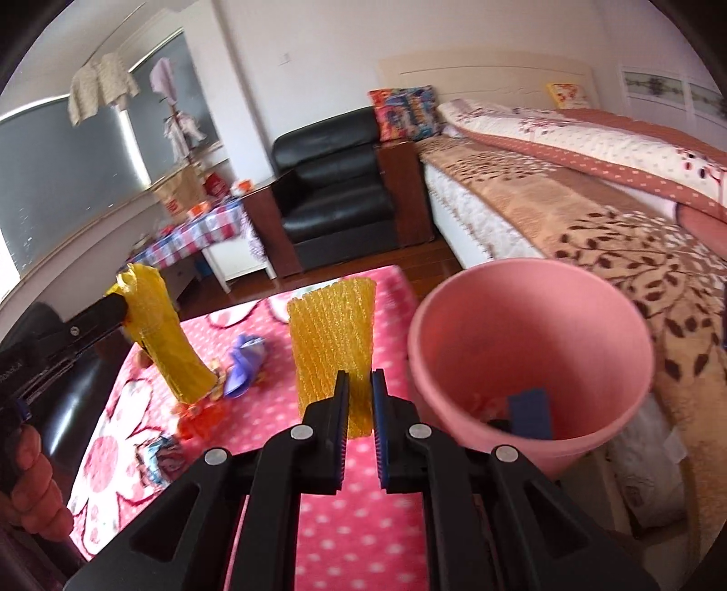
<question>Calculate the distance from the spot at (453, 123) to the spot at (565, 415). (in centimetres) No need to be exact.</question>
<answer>140 centimetres</answer>
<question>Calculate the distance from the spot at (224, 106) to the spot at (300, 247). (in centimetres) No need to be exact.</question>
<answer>128 centimetres</answer>
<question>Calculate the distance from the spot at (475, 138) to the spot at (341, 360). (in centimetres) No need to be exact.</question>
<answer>126 centimetres</answer>
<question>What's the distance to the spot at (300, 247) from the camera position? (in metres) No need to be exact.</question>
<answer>1.42 metres</answer>
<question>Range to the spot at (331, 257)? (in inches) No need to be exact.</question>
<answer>57 inches</answer>
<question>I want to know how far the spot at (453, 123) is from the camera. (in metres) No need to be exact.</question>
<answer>1.15 metres</answer>
